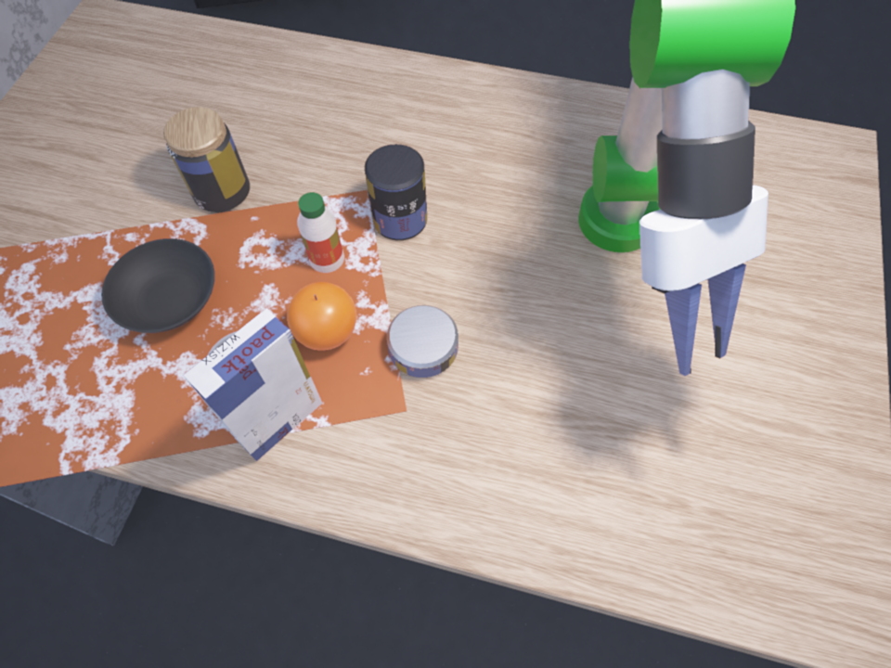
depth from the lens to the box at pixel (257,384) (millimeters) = 652
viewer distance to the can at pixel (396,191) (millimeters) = 811
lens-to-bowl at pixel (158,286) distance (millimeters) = 866
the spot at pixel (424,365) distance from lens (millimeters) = 775
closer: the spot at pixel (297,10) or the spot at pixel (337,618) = spot at pixel (337,618)
